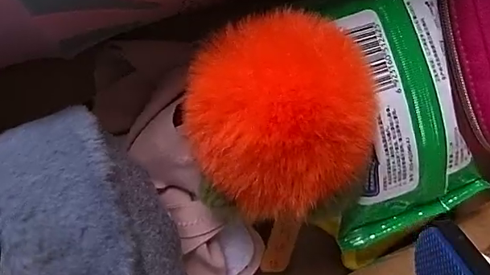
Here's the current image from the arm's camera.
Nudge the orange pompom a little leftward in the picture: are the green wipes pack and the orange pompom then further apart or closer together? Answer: further apart
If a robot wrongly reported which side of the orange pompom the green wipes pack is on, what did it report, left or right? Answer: left
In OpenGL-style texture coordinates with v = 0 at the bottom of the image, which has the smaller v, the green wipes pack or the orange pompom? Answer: the green wipes pack
